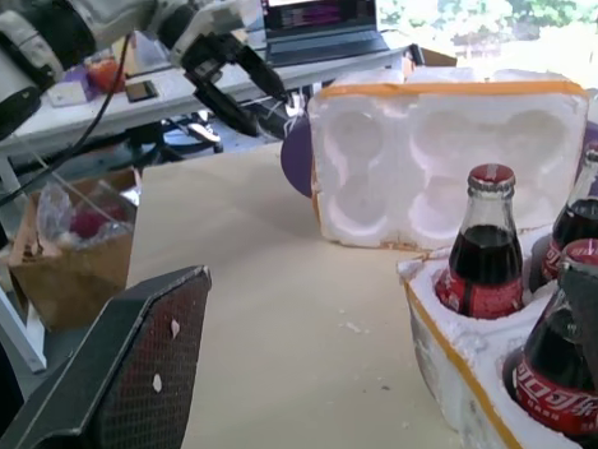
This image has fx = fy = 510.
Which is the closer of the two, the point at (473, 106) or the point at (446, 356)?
The point at (446, 356)
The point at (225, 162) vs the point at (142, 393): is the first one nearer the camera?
No
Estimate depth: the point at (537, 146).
17.8in
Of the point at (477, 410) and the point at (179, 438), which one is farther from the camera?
The point at (477, 410)
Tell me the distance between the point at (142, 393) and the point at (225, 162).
29.6in
